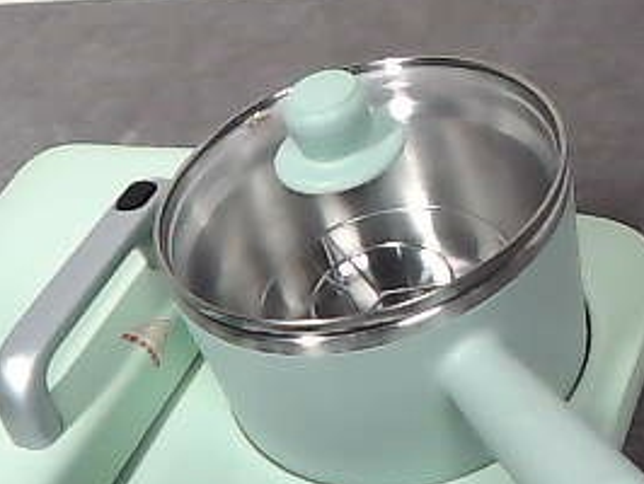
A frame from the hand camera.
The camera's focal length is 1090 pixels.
- true width of the lid near (369,199): 9 centimeters
- the lid near (369,199) max extent: 15 centimeters
- camera depth of the lid near (369,199): 41 centimeters
